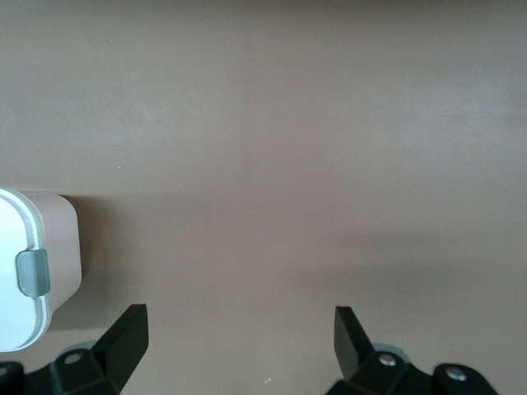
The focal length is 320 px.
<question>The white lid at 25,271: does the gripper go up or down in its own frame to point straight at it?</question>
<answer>down</answer>
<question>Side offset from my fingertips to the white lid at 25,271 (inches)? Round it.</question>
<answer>left: 12 in</answer>
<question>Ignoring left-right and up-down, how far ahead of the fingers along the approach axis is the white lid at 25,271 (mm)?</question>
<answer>around 254 mm</answer>
